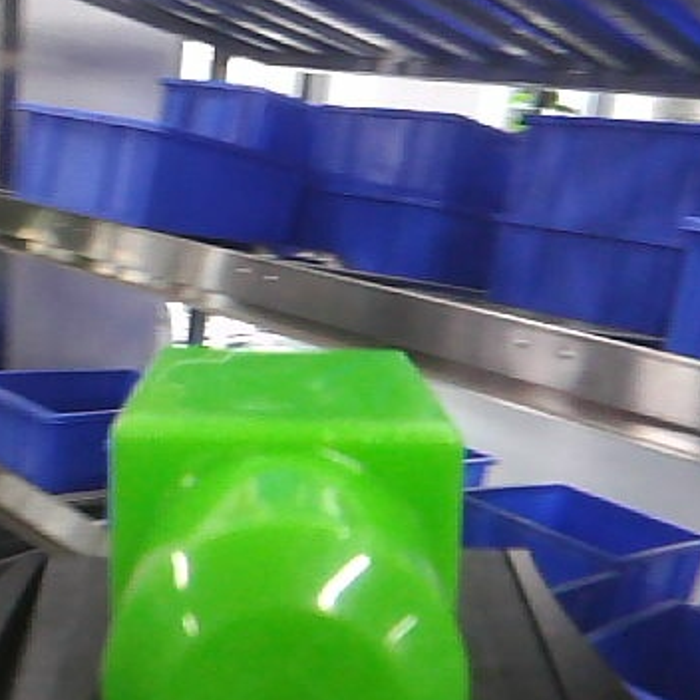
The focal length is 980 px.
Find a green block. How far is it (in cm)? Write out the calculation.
Pixel: (285, 563)
Edge pixels: (110, 602), (456, 602)
Span in pixels = 456 - 110 = 346 px
True span ≈ 3.1 cm
Distance from the camera = focal length × true span / span in pixels = 980 × 3.1 / 346 = 8.8 cm
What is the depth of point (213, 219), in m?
1.765
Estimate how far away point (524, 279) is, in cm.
134.0
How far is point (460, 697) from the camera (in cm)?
8.6
